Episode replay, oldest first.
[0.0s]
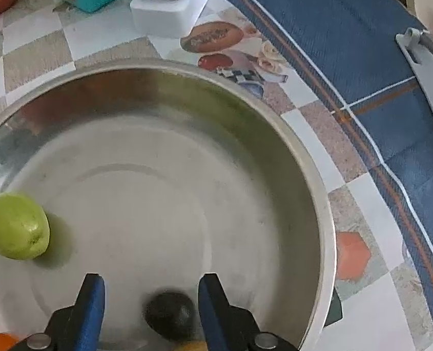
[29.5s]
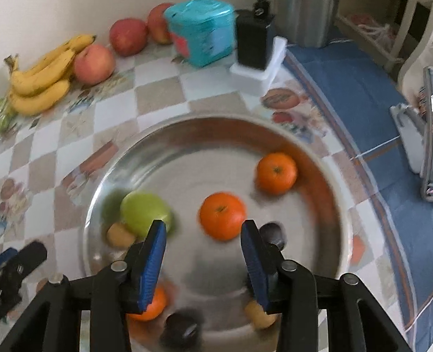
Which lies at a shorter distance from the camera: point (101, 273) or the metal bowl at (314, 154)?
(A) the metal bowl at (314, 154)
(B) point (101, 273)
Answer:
B
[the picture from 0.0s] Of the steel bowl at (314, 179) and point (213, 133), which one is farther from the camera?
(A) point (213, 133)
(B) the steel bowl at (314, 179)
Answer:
A
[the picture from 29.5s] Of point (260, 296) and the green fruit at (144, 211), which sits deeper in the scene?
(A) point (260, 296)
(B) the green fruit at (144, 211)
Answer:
B
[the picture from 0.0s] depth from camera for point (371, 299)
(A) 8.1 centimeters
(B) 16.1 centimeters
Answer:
B
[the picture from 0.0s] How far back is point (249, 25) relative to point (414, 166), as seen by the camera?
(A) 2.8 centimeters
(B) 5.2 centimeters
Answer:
B
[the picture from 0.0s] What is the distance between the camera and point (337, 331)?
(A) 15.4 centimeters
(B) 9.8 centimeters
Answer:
A
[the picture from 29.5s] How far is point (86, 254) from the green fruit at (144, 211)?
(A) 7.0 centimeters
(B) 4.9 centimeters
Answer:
A
